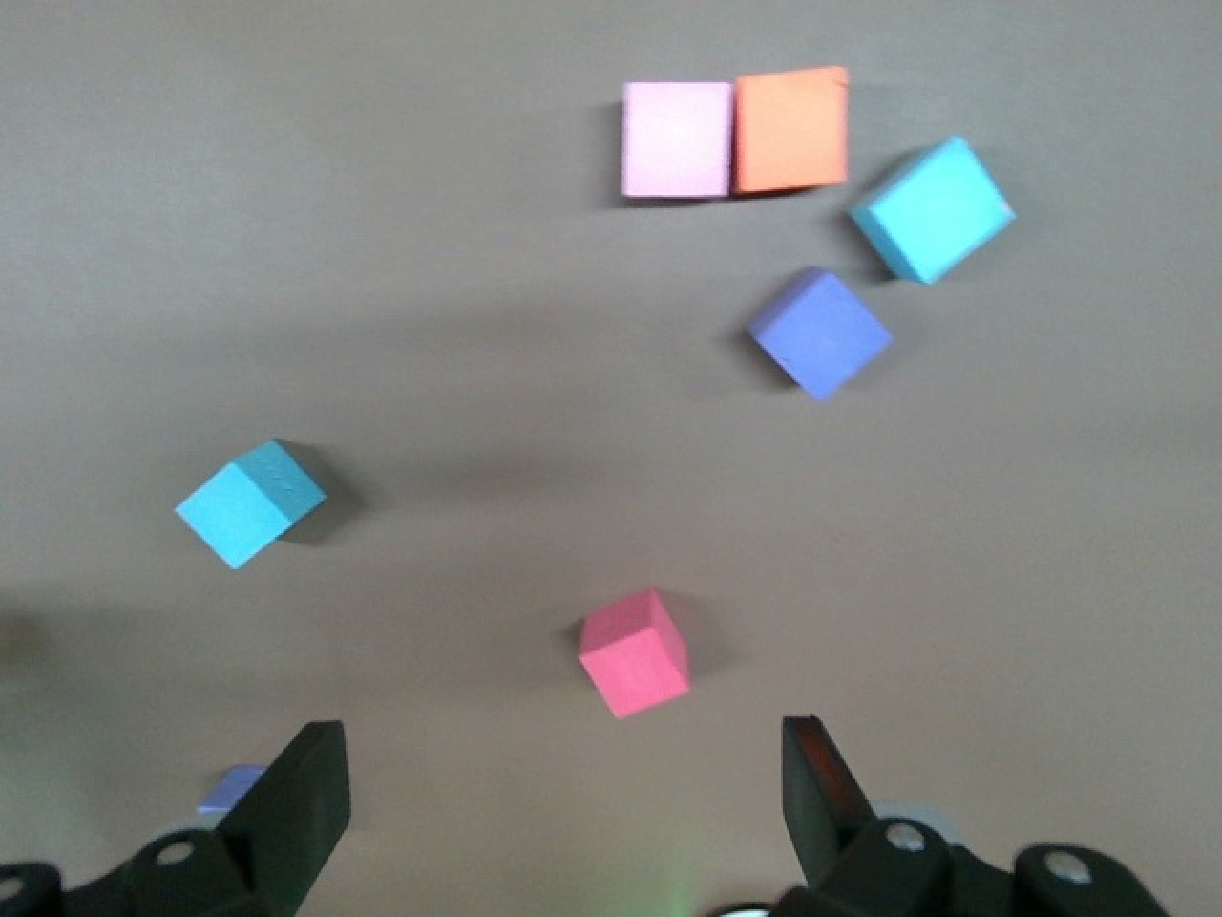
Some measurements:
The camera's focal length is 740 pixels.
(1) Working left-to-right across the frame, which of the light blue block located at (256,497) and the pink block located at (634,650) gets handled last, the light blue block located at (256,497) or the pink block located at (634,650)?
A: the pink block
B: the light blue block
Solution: A: the pink block
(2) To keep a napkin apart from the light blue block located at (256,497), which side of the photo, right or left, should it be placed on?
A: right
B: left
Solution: A: right
